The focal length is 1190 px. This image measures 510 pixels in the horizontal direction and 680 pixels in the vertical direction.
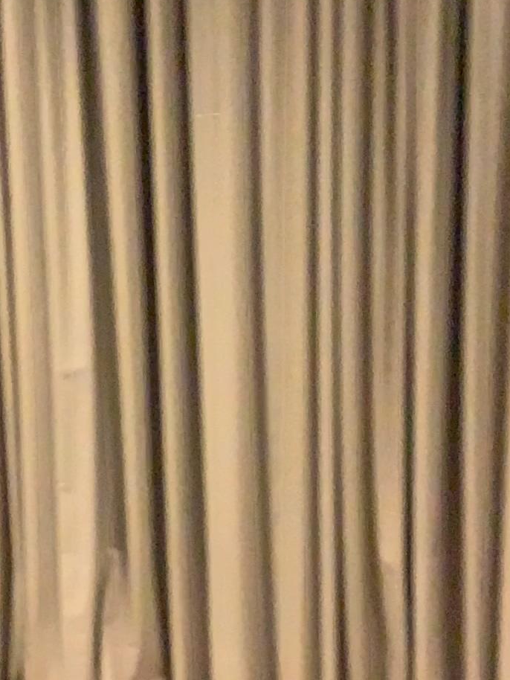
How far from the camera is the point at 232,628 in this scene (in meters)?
2.70

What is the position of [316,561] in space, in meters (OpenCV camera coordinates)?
(0.14, 0.50, 2.68)

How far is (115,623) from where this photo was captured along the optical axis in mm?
2720

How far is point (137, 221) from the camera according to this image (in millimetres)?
2505

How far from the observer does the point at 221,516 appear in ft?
8.65

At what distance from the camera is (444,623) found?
104 inches

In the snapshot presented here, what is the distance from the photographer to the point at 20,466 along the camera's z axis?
2.62 m

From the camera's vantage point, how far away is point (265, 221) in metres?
2.48

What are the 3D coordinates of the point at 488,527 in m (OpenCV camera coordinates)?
(0.49, 0.39, 2.53)

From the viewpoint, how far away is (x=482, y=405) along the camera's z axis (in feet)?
8.12

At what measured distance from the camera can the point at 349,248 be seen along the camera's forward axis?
246cm

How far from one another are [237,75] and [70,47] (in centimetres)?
35

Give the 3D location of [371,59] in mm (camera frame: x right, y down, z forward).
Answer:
(225, -546, 2347)

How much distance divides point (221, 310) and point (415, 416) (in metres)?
0.47
